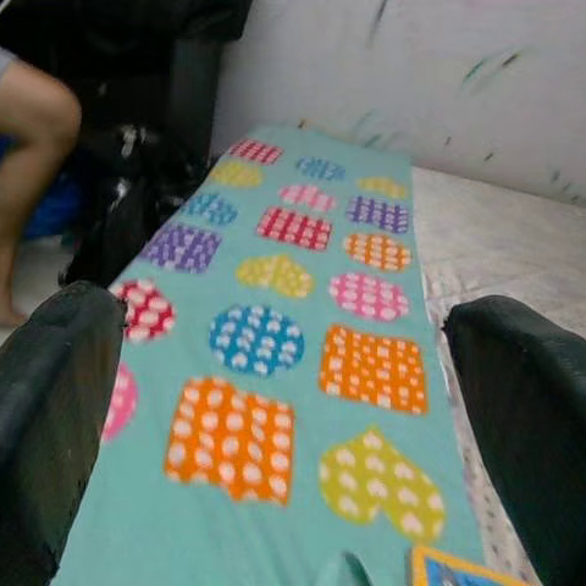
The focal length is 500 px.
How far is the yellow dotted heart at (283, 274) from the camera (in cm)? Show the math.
True size ≈ 11.3 cm
Edge pixels: (242, 263), (313, 283)
Size in pixels = √((313 - 242)² + (283 - 263)²) = 74 px
Distance from the camera = focal length × true size / size in pixels = 500 × 11.3 / 74 = 76.4 cm
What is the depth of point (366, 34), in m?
1.28
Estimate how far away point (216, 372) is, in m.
0.58
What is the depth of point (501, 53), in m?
1.25
